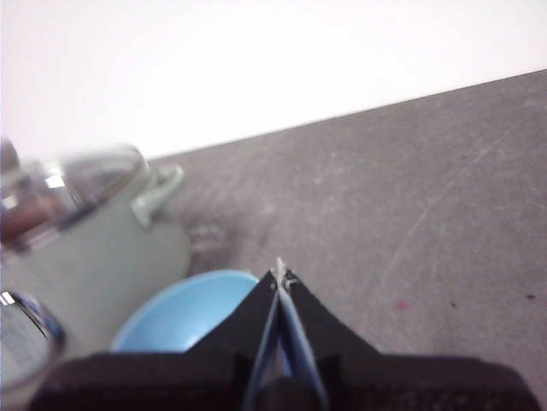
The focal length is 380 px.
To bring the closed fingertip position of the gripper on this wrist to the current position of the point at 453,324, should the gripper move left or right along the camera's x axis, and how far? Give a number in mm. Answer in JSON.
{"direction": "right", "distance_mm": 123}

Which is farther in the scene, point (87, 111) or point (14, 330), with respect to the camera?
point (87, 111)

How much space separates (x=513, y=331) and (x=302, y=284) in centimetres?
21.3

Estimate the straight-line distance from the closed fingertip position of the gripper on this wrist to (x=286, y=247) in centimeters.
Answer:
28.9

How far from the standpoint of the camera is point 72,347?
290 millimetres

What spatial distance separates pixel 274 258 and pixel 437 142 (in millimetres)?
295

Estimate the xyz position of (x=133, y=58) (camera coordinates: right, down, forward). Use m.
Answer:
(-0.293, -0.291, 0.774)

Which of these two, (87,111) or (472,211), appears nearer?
(472,211)

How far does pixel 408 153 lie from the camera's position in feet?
1.75

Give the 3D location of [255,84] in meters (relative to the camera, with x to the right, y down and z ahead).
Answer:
(-0.050, -0.237, 0.762)

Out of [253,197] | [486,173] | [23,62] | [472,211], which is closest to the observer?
[472,211]

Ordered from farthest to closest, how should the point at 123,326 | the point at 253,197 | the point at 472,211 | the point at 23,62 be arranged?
the point at 23,62 → the point at 253,197 → the point at 472,211 → the point at 123,326

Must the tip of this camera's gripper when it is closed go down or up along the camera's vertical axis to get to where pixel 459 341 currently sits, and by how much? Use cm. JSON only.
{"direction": "down", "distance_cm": 6.7}

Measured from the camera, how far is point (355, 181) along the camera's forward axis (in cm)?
50.8

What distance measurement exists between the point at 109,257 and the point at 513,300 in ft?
0.99

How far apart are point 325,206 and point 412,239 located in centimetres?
13.0

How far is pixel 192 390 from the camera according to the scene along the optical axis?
0.172 ft

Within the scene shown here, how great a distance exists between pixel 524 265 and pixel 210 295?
0.820 ft

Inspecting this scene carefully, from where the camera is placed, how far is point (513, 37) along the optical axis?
2.110ft

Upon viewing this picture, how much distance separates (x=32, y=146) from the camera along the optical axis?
3.050ft

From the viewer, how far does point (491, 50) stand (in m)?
0.66

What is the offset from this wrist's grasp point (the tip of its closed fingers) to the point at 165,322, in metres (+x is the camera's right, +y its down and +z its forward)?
(-0.092, 0.069, 0.175)

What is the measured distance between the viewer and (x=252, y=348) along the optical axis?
0.08 meters

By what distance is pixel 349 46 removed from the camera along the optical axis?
0.70 meters

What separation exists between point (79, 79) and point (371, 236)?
2.399 ft

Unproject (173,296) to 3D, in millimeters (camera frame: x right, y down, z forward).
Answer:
(-86, 75, 313)

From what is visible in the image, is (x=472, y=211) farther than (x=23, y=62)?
No
